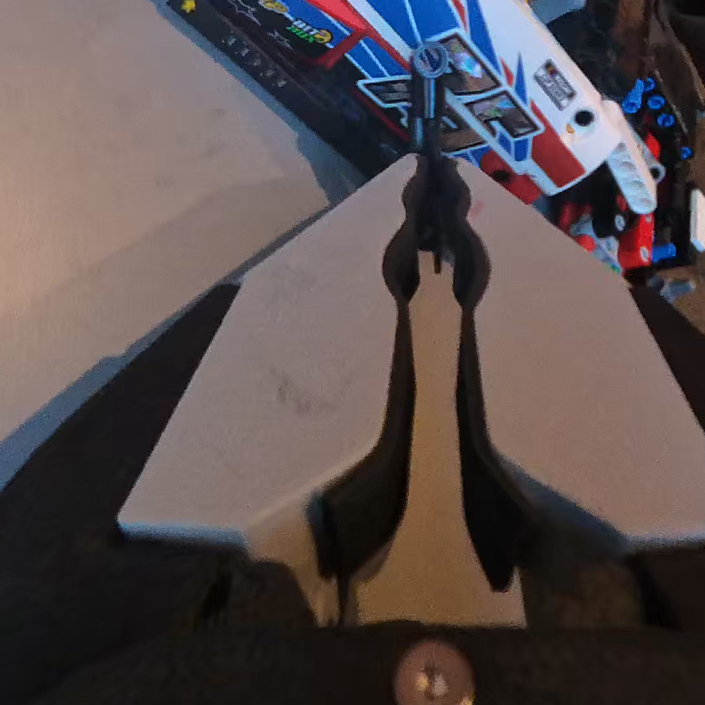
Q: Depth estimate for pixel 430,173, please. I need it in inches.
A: 4.9 inches
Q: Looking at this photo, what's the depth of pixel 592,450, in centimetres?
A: 7.2 centimetres
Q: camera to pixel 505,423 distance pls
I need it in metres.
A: 0.076 metres
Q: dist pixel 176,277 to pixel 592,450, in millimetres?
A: 86 millimetres
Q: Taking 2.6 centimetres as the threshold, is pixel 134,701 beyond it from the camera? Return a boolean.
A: true
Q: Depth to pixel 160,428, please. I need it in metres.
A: 0.081 metres
